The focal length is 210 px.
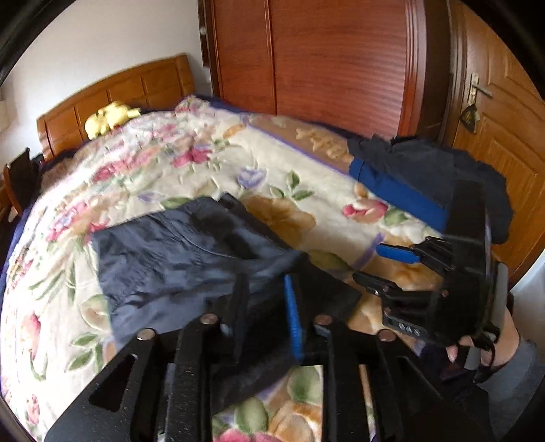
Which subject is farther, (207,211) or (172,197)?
(172,197)

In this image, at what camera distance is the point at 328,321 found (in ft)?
0.259

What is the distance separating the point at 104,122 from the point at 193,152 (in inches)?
41.34

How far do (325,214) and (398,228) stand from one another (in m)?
0.142

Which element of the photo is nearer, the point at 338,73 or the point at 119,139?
the point at 338,73

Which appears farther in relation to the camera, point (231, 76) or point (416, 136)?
point (231, 76)

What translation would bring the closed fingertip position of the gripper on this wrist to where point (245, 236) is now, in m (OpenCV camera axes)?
(-0.028, -0.022, 0.150)

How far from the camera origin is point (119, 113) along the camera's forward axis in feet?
3.345

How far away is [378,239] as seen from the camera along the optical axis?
12.64 inches

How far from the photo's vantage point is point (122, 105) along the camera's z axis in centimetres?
104.0

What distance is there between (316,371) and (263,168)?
458 mm

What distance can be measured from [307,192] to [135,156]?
74.7cm

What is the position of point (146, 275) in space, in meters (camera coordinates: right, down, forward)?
(-0.162, 0.065, 0.245)

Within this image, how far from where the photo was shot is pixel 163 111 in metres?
1.169

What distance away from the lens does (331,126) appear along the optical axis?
619 mm

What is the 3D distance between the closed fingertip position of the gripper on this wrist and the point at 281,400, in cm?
16.0

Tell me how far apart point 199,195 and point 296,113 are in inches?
25.60

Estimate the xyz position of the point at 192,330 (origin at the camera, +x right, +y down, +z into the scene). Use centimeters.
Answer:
(-2.8, 4.0, 7.0)

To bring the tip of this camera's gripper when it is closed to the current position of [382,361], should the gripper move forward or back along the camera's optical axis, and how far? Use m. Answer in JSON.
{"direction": "back", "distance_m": 0.076}

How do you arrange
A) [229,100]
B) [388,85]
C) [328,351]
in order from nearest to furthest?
[328,351] → [388,85] → [229,100]

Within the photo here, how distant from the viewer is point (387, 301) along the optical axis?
0.556 ft

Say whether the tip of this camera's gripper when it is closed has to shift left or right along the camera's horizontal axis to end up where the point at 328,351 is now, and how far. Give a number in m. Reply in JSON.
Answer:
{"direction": "right", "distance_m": 0.022}

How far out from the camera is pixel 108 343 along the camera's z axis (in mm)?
219

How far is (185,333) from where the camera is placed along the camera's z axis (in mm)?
68

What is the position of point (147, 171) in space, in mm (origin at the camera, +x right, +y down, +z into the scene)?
(-381, -179, 579)

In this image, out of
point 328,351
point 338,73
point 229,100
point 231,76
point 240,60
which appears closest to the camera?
point 328,351

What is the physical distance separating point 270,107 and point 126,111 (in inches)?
39.87
